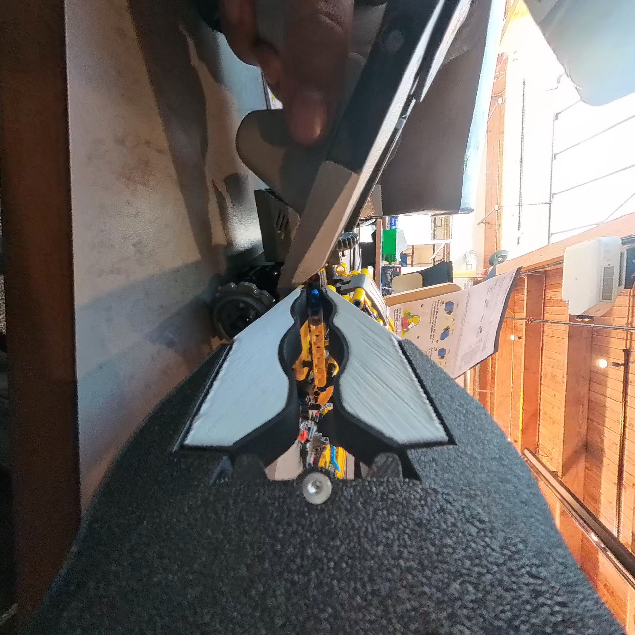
how far is the surface at (601,144) from the surface at (246,390) in real life
Measure in centimetres. Answer: 766 cm
Assess if the surface at (242,608) is at a larger distance from the camera than the surface at (622,401). Answer: no
What is the depth value of the surface at (601,144) (centimetres)? Answer: 481 cm
